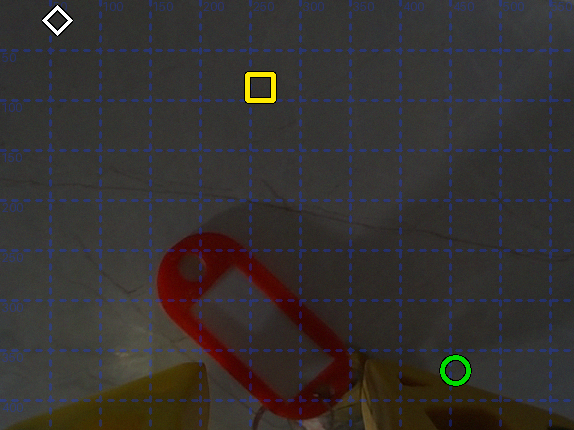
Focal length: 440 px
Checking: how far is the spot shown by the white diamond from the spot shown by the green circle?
11.1 centimeters
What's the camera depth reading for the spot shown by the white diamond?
8.5 centimeters
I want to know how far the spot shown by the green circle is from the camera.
9.7 centimeters
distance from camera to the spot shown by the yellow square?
8.7 centimeters
